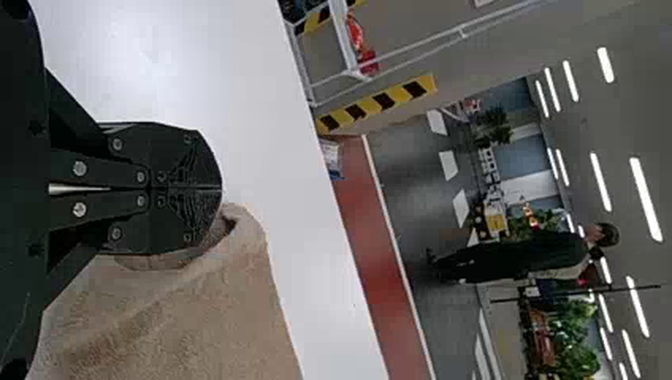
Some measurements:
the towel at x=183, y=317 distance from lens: 22.3 centimeters
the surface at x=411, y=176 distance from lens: 428.6 centimeters
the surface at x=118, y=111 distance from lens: 25.6 centimeters
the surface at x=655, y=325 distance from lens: 621.5 centimeters
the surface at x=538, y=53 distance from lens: 181.9 centimeters
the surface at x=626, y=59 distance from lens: 431.5 centimeters
